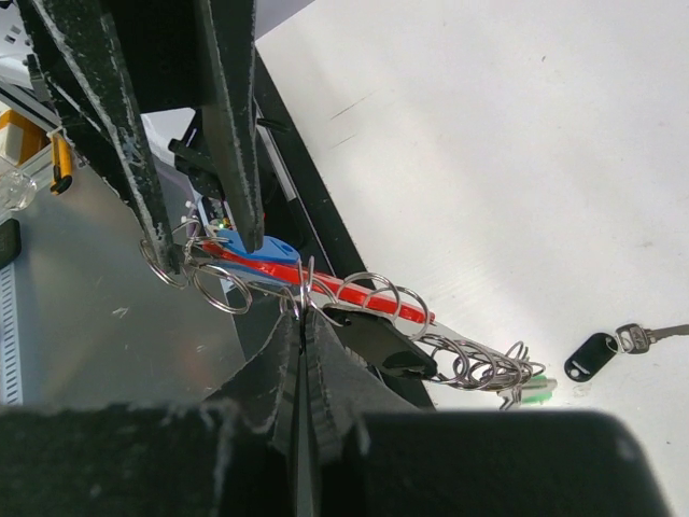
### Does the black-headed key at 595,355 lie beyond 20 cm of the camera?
Yes.

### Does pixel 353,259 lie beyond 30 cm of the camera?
Yes.

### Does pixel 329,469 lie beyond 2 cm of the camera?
Yes.

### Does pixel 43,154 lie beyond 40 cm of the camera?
Yes.

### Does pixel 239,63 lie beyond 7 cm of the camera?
Yes.

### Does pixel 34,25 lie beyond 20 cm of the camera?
No.

